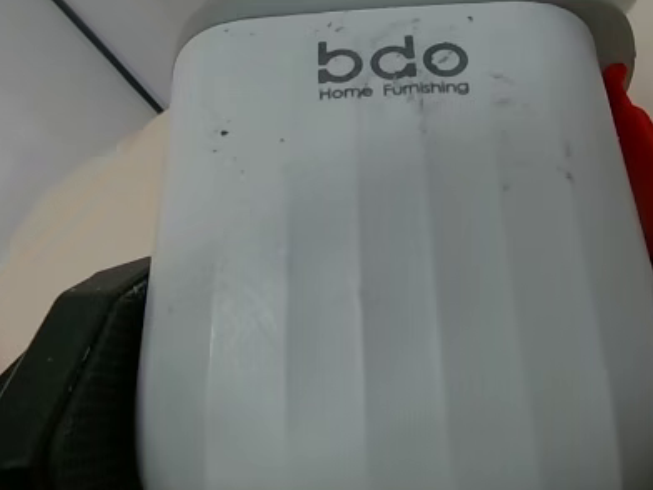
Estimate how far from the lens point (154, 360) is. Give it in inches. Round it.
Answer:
I'd say 3 in.
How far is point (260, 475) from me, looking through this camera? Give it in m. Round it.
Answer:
The camera is 0.06 m from point (260, 475).
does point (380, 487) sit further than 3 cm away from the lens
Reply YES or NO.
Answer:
YES.
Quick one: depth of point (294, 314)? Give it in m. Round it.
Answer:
Depth: 0.07 m.
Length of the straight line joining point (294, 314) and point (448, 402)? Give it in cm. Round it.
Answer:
They're about 2 cm apart.
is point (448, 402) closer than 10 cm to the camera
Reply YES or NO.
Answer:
YES.
